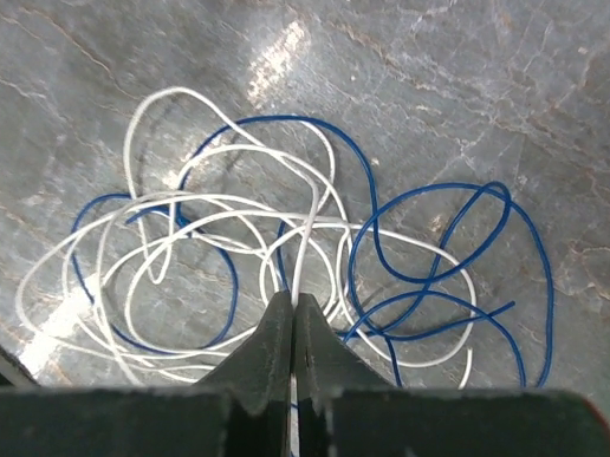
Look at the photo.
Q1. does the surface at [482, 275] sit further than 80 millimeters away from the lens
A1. yes

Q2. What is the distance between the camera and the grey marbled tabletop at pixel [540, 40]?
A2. 168 millimeters

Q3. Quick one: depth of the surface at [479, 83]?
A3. 175 millimeters

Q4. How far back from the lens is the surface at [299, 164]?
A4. 195 millimeters

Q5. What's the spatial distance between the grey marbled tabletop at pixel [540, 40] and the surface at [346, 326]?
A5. 136 millimeters

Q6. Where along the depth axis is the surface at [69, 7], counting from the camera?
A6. 198 millimeters

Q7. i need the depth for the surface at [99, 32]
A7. 198 millimeters

